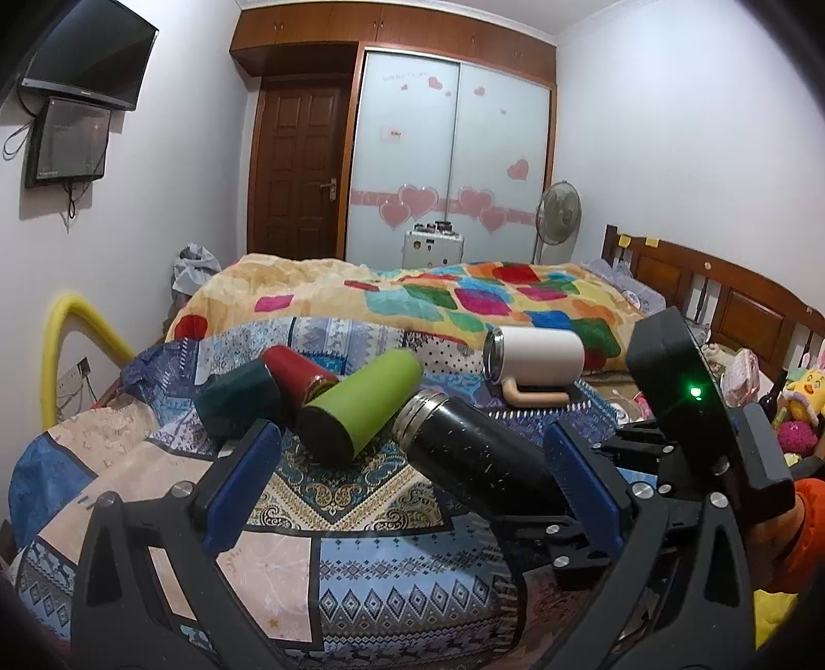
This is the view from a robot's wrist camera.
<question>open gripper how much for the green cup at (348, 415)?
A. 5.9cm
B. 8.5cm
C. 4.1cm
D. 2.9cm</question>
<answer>A</answer>
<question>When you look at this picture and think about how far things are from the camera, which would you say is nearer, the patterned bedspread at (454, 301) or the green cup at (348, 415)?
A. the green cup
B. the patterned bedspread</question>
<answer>A</answer>
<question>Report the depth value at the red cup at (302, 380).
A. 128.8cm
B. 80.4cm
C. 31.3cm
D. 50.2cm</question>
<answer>C</answer>
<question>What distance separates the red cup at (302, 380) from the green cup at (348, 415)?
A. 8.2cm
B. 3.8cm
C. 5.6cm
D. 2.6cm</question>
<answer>A</answer>
